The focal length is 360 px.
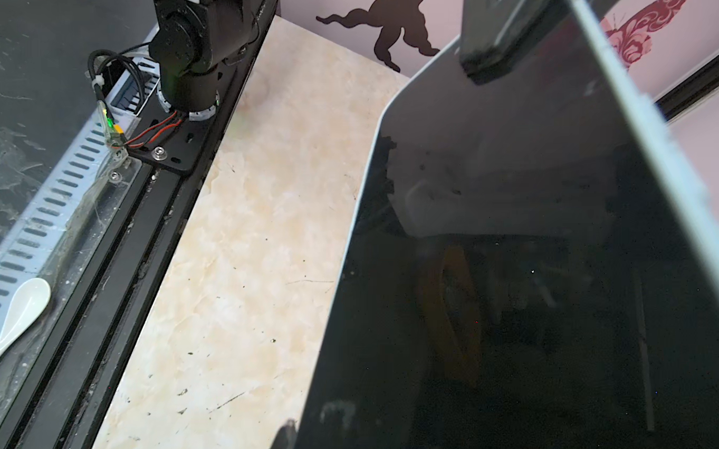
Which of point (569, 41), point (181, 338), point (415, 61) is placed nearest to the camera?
point (569, 41)

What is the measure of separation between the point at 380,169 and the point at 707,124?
32.11 inches

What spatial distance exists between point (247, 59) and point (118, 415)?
44.5 centimetres

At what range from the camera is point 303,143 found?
1.581ft

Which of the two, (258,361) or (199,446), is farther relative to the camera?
(258,361)

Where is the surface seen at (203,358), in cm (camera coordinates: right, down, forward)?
(-14.4, 11.5, 30.8)

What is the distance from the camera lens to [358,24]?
2.193 ft

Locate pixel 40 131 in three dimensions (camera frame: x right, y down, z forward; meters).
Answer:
(-0.326, -0.088, 0.337)

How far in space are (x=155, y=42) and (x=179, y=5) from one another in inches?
1.99

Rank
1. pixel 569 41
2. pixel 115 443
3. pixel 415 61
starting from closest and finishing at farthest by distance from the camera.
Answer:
pixel 569 41, pixel 115 443, pixel 415 61

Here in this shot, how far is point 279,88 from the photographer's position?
51.2 centimetres

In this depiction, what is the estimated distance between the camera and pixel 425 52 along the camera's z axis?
0.700 m

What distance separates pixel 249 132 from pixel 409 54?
1.296 ft

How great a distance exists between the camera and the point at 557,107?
84 millimetres

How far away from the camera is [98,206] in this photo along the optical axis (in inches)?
12.88

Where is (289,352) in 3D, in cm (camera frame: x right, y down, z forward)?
(-7.1, 12.0, 34.3)

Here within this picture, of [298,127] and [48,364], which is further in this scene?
[298,127]

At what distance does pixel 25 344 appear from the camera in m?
0.253

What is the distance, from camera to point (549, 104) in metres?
0.087

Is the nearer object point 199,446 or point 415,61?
point 199,446

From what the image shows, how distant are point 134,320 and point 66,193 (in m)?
0.139

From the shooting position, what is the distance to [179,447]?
0.270 m

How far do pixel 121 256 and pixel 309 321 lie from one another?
0.631 feet
